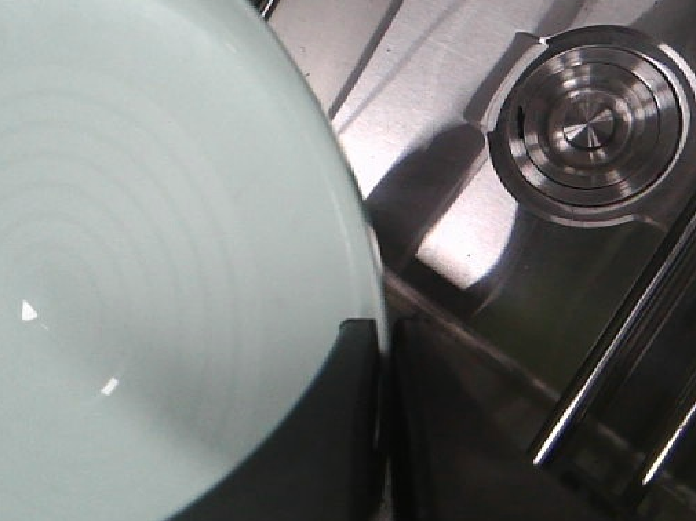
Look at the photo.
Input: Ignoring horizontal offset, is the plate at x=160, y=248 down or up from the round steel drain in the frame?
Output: down
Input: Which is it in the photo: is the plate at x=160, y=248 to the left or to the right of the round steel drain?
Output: left
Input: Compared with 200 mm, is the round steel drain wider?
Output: No.
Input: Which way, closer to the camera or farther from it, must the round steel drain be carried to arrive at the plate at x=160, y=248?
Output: closer
